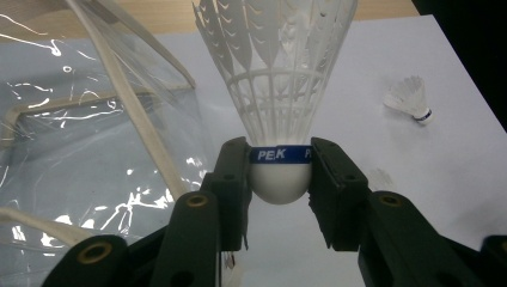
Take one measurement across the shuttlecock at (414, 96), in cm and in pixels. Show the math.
Actual size ≈ 5.6 cm
Edges: (406, 113), (423, 80)
Size in pixels = √((423 - 406)² + (113 - 80)²) = 37 px
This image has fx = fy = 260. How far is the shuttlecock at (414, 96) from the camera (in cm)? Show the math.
Depth = focal length × actual size / size in pixels = 260 × 5.6 / 37 = 39.4 cm
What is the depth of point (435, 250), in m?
0.052
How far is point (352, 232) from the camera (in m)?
0.078
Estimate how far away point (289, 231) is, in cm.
32.8
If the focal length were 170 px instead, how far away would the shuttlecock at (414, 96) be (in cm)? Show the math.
Depth = focal length × actual size / size in pixels = 170 × 5.6 / 37 = 25.7 cm
